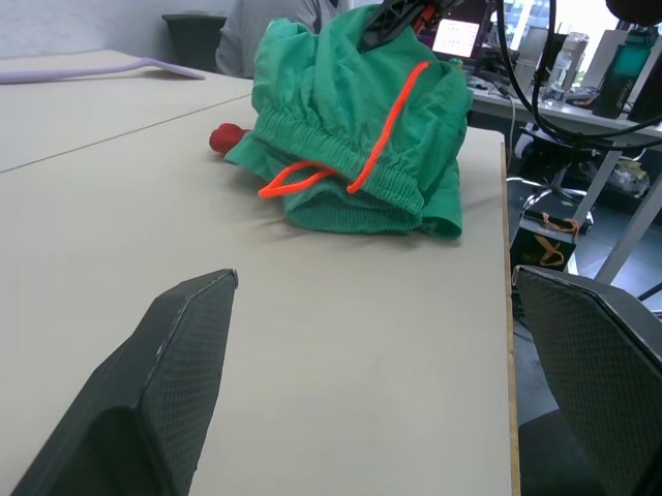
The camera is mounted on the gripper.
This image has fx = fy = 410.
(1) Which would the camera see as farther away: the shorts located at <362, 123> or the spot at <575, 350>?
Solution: shorts located at <362, 123>
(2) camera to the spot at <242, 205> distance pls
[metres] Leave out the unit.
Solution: 0.314
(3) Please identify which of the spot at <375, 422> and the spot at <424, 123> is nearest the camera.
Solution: spot at <375, 422>
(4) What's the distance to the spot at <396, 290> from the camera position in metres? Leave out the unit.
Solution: 0.247
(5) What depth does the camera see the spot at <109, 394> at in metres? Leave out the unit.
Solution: 0.057
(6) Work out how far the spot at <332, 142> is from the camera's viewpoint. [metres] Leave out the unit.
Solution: 0.292
